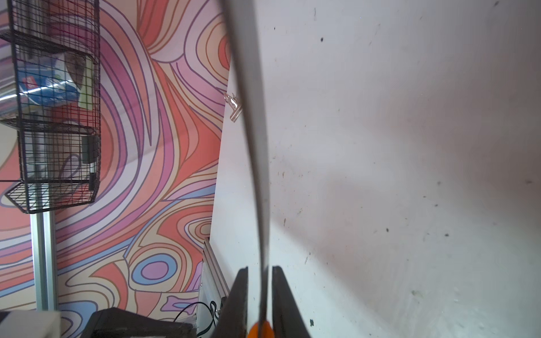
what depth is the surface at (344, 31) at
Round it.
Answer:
It's 21 centimeters away.
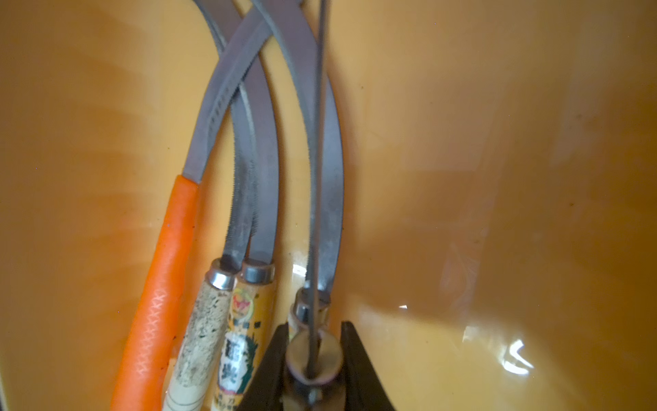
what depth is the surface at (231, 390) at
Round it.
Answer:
It's 11 centimeters away.
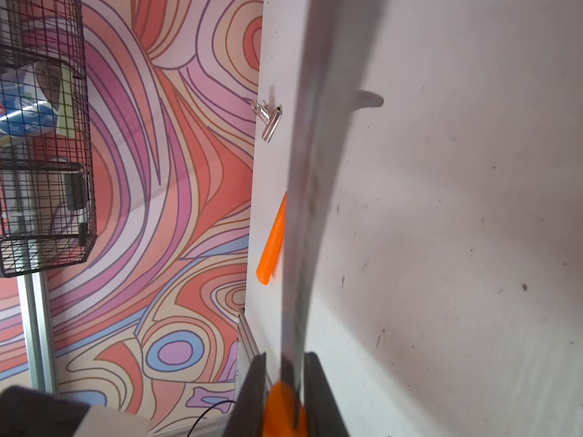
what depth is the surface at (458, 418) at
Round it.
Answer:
It's 14 centimeters away.
